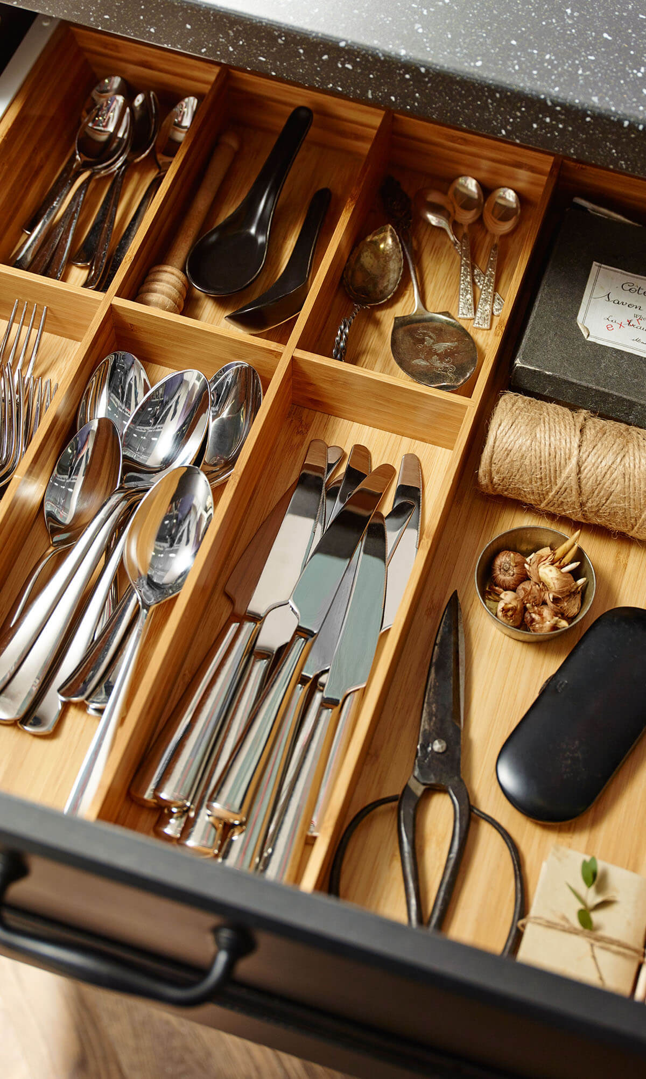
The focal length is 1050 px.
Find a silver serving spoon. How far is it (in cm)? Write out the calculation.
Pixel: (152, 584)
Endpoints: (78, 814), (191, 467)
Apparent size = √((191 - 78)² + (814 - 467)²) = 365 px
True size ≈ 19.2 cm
Distance = focal length · true size / apparent size = 1050 · 19.2 / 365 = 55.2 cm
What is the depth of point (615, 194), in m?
0.646
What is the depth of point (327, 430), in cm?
62.4
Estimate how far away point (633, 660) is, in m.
0.555
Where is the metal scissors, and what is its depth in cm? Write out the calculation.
Pixel: (439, 779)
Endpoints: (433, 928), (455, 591)
Apparent size = √((455 - 433)² + (928 - 591)²) = 338 px
True size ≈ 17.3 cm
Distance = focal length · true size / apparent size = 1050 · 17.3 / 338 = 53.7 cm
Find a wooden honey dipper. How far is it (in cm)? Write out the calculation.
Pixel: (171, 270)
Endpoints: (154, 307), (232, 132)
Apparent size = √((232 - 154)² + (307 - 132)²) = 192 px
True size ≈ 11.6 cm
Distance = focal length · true size / apparent size = 1050 · 11.6 / 192 = 63.4 cm
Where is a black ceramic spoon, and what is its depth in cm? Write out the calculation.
Pixel: (247, 222)
Endpoints: (208, 294), (309, 110)
Apparent size = √((309 - 208)² + (294 - 110)²) = 210 px
True size ≈ 12.9 cm
Distance = focal length · true size / apparent size = 1050 · 12.9 / 210 = 64.5 cm
